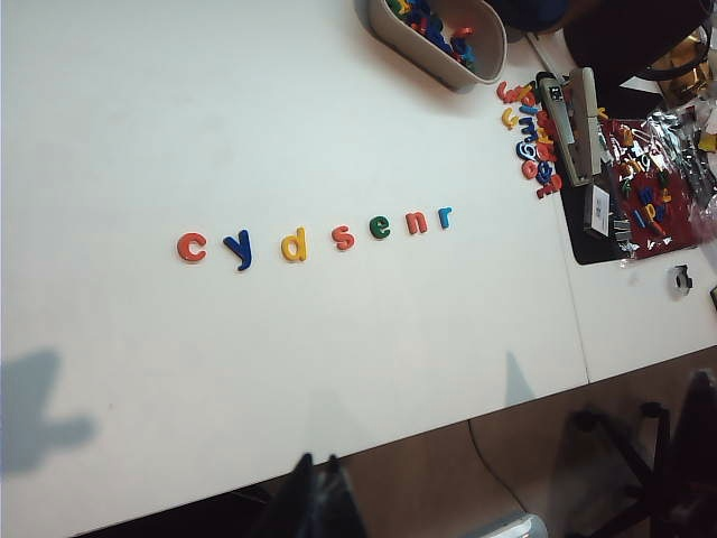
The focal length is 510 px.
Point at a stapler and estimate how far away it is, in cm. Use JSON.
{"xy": [571, 103], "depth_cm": 72.2}
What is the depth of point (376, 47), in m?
0.583
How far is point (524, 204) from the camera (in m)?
0.675
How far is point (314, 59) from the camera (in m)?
0.533
